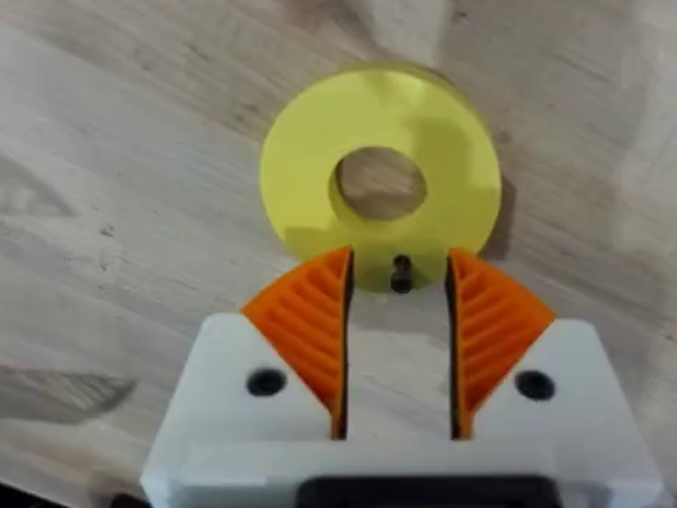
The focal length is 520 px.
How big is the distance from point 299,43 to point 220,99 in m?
0.039

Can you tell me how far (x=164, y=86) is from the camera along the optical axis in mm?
203

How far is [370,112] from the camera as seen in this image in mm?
177

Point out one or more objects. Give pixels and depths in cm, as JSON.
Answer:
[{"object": "small dark screw", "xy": [404, 273], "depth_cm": 20.6}, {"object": "yellow disc", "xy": [382, 175], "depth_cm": 20.2}]

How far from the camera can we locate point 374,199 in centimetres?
20.8

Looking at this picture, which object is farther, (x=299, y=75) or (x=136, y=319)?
(x=136, y=319)

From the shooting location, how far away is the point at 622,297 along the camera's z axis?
0.212m

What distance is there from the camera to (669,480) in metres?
0.262

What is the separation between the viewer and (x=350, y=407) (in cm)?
27.4

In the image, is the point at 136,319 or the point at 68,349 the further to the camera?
the point at 68,349

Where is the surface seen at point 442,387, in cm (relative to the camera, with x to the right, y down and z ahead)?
(5.2, 6.7, 25.6)

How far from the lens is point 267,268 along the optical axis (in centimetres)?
23.8

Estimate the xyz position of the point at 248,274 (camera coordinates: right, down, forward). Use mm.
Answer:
(-41, 9, 242)

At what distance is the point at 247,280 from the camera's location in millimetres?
243

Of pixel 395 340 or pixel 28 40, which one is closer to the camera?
pixel 28 40

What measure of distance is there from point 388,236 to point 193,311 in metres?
0.111

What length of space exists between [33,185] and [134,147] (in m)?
0.056

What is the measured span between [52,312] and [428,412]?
0.651 feet
